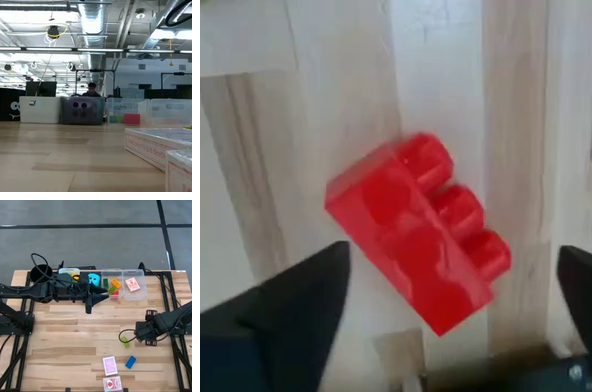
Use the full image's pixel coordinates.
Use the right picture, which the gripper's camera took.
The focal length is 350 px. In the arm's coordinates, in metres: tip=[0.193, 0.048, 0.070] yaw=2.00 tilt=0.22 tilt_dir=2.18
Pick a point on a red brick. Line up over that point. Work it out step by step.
Red brick: at (417, 228)
Going straight down, the gripper lands at: (423, 205)
Gap right in the image ≈ -0.003 m
Gap up in the image ≈ -0.011 m
Image right, in the arm's axes = (cos(yaw), sin(yaw)) = (cos(2.00), sin(2.00)) = (-0.416, 0.909)
Image up, in the arm's axes = (-sin(yaw), cos(yaw)) = (-0.909, -0.416)
Move = gap right × image right + gap up × image up = -0.003 × (-0.416, 0.909) + (-0.011) × (-0.909, -0.416) = (0.011, 0.002) m
New position = tip + move = (0.193, 0.048) + (0.011, 0.002) = (0.204, 0.050) m
Distance to move = √(0.011² + 0.002²) = 0.011 m
Lined up to begin with (within 0.02 m)? 0.011 < 0.02, so yes
